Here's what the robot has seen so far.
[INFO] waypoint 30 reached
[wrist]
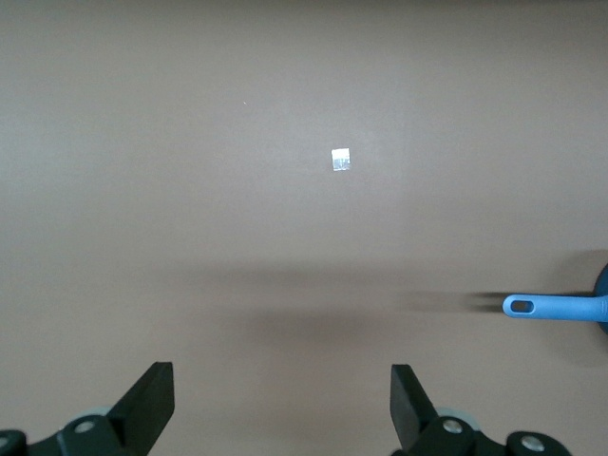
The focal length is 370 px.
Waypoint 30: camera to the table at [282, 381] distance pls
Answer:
572 millimetres
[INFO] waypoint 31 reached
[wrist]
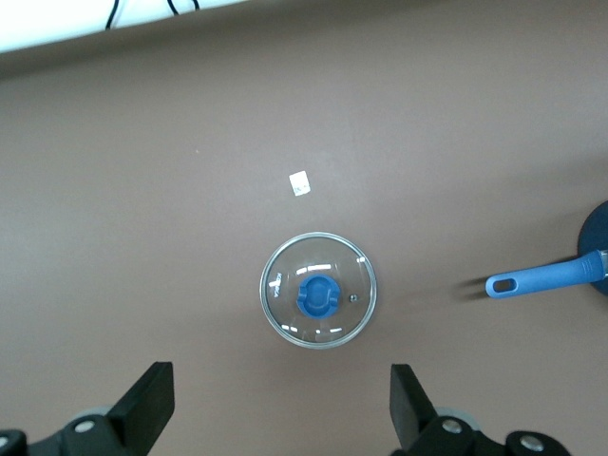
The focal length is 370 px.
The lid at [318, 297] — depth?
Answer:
521 millimetres
